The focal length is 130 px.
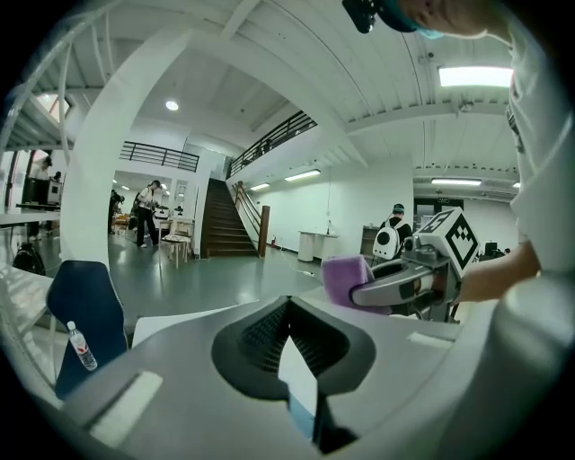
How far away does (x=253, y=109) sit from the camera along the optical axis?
174.67 inches

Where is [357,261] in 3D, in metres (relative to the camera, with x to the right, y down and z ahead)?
(0.080, 0.038, 0.144)

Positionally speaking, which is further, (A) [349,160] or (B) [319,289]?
(A) [349,160]

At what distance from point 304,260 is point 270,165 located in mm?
2702

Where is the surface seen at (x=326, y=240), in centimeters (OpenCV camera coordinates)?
(83.5, 23.6, 282.3)

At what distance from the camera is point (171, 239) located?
1.621 metres

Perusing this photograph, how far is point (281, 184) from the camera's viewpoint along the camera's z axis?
4.663 m

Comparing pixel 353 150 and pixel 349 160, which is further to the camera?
pixel 349 160

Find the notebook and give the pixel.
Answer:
(299, 417)

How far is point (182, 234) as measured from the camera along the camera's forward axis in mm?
2423

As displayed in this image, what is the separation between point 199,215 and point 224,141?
5.562 meters

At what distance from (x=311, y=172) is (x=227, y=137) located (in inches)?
203.65

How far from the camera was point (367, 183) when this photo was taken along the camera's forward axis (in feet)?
8.835

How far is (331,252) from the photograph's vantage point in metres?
2.784

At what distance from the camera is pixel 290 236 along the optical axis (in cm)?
418.5

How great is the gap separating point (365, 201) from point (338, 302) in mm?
3121

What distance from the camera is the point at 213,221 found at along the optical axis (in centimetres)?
341.8

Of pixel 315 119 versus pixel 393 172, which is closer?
pixel 315 119
